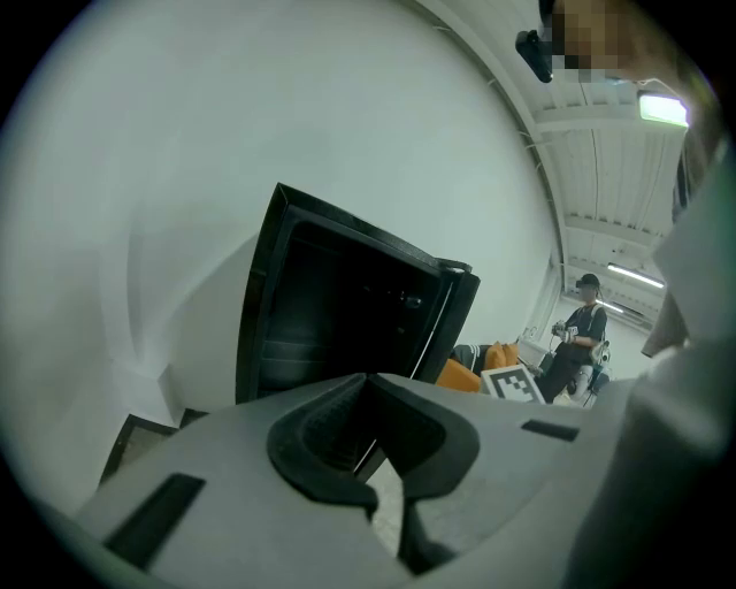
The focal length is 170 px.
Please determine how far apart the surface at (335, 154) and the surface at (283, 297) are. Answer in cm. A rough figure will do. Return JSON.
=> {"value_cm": 52}
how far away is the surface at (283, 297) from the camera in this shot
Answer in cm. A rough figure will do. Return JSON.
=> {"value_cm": 49}
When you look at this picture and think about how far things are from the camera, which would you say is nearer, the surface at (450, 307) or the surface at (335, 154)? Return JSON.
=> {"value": "surface at (450, 307)"}
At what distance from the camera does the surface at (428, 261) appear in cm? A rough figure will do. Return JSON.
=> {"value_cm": 32}
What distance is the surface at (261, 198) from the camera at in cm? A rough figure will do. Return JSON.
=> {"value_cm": 46}
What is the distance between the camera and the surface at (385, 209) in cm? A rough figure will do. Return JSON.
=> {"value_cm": 65}
